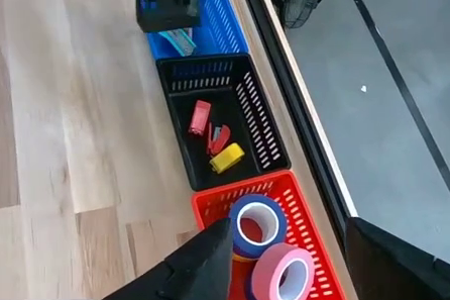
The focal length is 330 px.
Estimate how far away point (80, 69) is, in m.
0.385
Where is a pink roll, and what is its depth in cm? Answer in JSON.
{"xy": [282, 295], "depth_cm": 30.2}
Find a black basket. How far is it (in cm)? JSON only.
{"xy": [214, 79], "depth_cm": 41.0}
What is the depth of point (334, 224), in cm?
40.6
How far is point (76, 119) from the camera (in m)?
0.361
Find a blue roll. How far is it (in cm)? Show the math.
Location: (254, 207)
Opposite edges: (255, 194), (262, 252)
Size in the image = sqrt((262 - 255)^2 + (252 - 194)^2) = 58 px
Real size: about 5.8 cm
Depth = focal length * real size / size in the image = 330 * 5.8 / 58 = 33.0 cm
